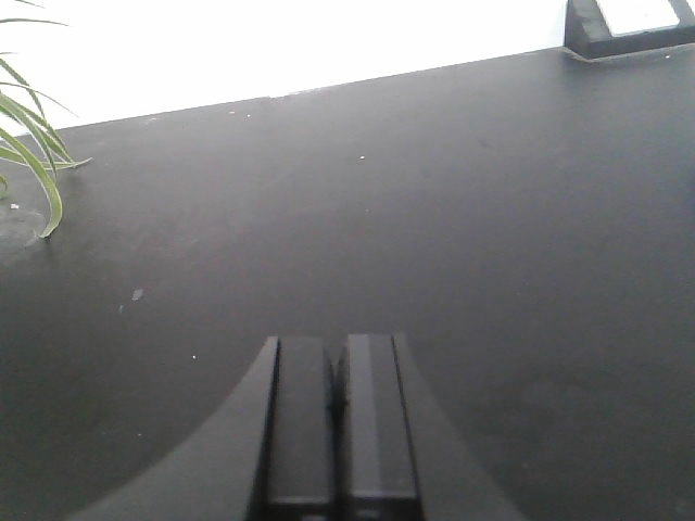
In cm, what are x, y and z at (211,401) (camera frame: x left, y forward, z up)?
(7.3, 31.6, -9.6)

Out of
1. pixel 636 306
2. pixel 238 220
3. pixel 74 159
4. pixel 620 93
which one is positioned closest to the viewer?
pixel 636 306

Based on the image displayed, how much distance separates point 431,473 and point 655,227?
0.374 meters

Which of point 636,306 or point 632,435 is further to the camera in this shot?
point 636,306

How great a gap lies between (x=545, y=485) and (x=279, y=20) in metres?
0.690

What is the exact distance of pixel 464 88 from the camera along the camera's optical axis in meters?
0.691

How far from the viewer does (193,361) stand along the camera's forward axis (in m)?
0.347

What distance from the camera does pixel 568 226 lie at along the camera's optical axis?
39.9 centimetres

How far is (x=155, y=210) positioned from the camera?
1.810 feet

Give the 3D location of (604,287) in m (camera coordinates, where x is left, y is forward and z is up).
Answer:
(-0.169, 0.339, -0.031)

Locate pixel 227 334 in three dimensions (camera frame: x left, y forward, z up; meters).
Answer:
(0.073, 0.364, -0.066)

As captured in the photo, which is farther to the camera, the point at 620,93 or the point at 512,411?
the point at 620,93

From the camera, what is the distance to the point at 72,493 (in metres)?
0.277

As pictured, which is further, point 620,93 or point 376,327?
point 620,93

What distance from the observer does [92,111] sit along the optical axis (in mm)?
828

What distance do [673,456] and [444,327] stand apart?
0.432ft

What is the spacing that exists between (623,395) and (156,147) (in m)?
0.610

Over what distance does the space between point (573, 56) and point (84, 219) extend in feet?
2.094

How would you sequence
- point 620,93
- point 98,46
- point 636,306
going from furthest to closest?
point 98,46
point 620,93
point 636,306

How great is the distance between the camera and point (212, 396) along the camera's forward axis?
0.319m

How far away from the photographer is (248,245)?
0.459 m

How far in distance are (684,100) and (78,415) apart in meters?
0.609

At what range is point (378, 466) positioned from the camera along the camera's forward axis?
0.078 metres
